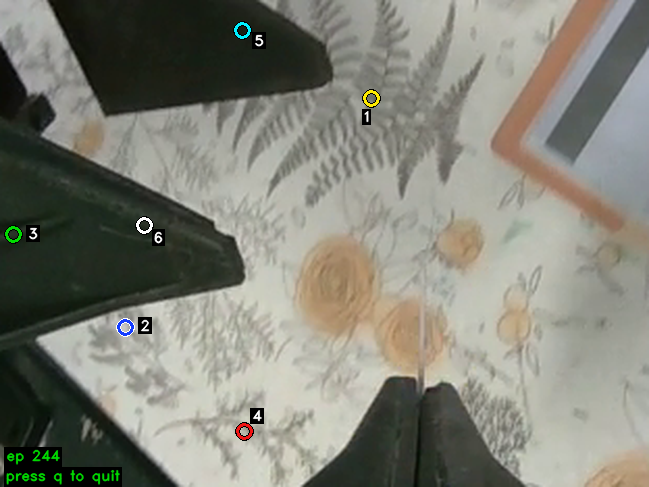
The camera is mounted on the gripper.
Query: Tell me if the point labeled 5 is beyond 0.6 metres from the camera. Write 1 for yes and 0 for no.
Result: 0
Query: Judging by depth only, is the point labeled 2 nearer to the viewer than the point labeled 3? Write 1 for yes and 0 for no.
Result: 0
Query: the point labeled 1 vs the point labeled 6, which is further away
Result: the point labeled 1
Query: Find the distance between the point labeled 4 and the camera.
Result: 0.378 metres
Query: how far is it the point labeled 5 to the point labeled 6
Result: 0.092 metres
